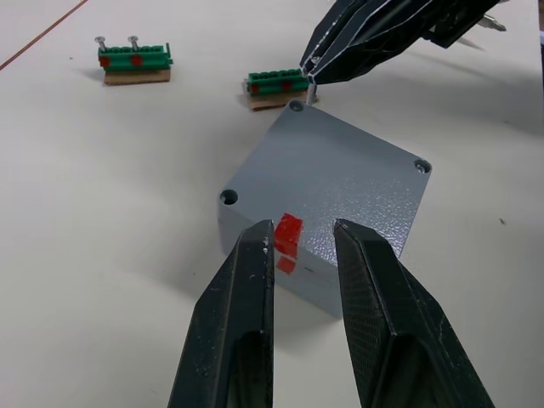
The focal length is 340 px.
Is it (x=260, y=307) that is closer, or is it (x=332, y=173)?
(x=260, y=307)

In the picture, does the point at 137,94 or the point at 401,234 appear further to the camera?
the point at 137,94

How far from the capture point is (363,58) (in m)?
0.141

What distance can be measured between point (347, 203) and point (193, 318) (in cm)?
9.7

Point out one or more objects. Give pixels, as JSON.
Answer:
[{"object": "small metal screw", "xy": [312, 90]}]

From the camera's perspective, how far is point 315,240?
13.3cm

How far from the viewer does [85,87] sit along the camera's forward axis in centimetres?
24.7

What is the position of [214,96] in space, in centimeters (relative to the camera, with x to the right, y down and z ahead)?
(-4.5, -8.1, 25.4)

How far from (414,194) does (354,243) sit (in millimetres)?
85

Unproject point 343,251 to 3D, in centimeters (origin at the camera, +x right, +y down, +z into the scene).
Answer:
(1.9, 1.3, 8.9)

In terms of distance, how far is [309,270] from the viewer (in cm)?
14.3

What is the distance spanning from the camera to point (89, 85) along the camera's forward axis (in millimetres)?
248

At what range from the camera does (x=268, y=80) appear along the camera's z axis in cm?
23.4

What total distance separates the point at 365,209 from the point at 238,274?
9.0 centimetres

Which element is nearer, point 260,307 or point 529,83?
point 260,307

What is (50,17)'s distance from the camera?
279 millimetres

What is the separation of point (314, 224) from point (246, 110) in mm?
141

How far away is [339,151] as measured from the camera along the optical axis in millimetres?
159
